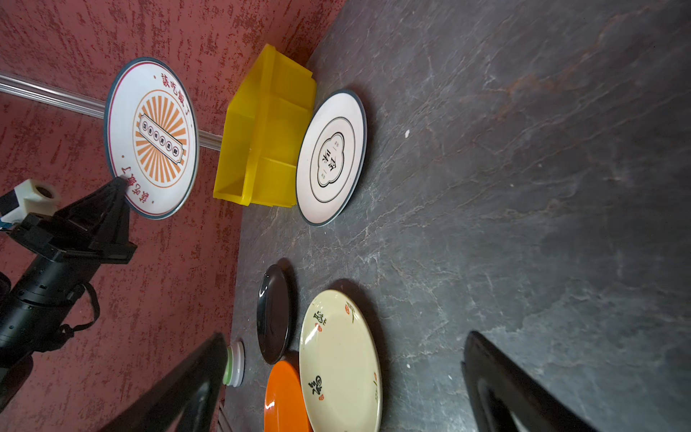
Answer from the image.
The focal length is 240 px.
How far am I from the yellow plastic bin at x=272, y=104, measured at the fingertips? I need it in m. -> Roughly 0.381 m.
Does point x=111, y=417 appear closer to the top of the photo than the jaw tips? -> No.
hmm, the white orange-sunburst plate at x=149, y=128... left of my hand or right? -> Left.
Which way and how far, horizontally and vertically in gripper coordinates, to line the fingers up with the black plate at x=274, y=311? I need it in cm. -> 11.6 cm to the left, then 26.1 cm down.
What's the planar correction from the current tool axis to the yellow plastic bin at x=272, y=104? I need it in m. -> 0.107 m to the left, then 0.054 m up.
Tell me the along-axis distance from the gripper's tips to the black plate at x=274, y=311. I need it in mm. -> Roughly 252 mm.
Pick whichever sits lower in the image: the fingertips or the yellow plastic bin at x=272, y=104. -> The fingertips.
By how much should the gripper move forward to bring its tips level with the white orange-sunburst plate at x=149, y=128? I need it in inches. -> Roughly 10.2 in.
